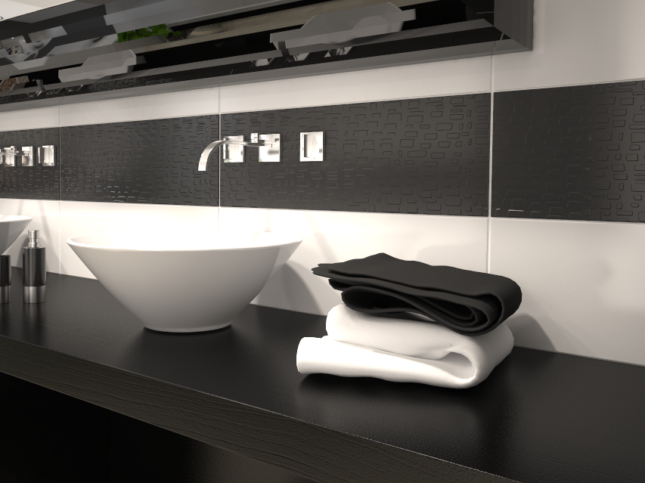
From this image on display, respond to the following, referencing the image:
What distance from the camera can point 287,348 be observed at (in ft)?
4.71

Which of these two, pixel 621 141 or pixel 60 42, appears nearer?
pixel 621 141

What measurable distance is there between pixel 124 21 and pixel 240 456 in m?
1.22

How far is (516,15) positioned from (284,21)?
1.71ft

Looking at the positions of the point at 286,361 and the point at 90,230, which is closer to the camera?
the point at 286,361

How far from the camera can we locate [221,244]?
1.88 m

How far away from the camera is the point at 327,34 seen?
1.51m

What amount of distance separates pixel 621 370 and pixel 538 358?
15 cm

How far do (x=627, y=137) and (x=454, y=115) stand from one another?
38 centimetres

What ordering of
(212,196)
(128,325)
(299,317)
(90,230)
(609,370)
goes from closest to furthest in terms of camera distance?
1. (609,370)
2. (128,325)
3. (299,317)
4. (212,196)
5. (90,230)

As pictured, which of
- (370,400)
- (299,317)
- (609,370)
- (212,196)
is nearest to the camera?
(370,400)

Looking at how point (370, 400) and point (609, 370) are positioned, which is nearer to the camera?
point (370, 400)

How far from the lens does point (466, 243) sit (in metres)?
1.54

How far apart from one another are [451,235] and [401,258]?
0.15m

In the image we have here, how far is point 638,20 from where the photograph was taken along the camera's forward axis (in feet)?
4.22

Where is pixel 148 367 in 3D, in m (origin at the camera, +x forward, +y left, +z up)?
(1.27, 0.33, -0.24)

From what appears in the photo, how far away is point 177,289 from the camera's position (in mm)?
1440

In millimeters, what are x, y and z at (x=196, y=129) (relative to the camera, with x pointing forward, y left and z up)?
(2053, 387, 345)

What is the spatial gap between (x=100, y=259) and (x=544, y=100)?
1000mm

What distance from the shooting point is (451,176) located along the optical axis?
155cm

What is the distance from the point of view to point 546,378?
123 cm

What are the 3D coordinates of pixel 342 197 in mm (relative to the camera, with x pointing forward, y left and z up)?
(1736, -53, 114)

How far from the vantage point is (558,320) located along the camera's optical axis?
1421 mm
